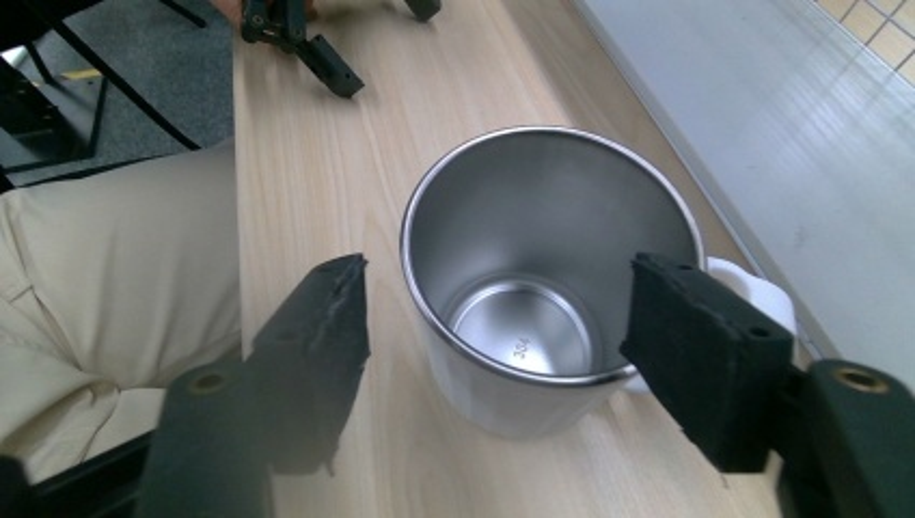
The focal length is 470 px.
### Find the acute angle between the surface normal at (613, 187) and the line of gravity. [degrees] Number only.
74

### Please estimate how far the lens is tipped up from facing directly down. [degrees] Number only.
30

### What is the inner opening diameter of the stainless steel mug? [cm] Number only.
8.0

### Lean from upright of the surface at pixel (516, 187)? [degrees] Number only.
14

